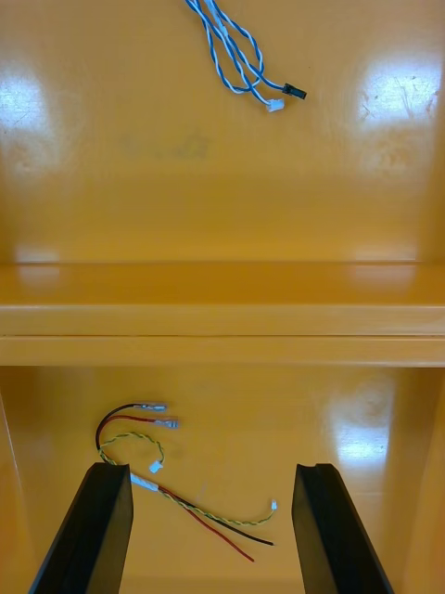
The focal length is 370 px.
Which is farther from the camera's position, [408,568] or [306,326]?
[408,568]

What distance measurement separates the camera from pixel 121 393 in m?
0.248

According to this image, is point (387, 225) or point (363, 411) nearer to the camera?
point (387, 225)

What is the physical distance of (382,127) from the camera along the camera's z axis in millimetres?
195

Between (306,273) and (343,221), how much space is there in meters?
0.039

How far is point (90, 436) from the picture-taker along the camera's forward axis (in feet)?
0.850

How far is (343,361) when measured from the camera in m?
0.169

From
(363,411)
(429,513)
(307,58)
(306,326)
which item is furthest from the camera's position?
(429,513)

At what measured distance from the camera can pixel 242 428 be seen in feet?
0.835

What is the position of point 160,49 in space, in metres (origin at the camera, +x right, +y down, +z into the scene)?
(-0.028, -0.127, 0.186)

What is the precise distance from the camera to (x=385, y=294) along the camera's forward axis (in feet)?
0.570

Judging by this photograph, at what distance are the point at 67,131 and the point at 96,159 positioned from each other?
2.1 centimetres

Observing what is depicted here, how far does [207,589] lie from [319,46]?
39.7 centimetres

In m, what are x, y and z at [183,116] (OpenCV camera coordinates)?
(-0.017, -0.097, 0.195)

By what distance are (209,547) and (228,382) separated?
0.150m

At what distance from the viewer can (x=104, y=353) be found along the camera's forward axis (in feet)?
0.556

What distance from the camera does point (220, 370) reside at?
241mm

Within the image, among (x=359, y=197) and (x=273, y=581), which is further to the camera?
(x=273, y=581)

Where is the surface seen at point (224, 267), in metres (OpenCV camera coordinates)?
(0.006, -0.017, 0.213)

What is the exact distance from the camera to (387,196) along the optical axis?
0.676 feet

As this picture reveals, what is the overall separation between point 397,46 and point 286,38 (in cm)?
5.7

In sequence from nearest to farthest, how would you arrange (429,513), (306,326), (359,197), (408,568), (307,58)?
(306,326), (307,58), (359,197), (429,513), (408,568)

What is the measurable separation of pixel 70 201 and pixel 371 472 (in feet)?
0.903
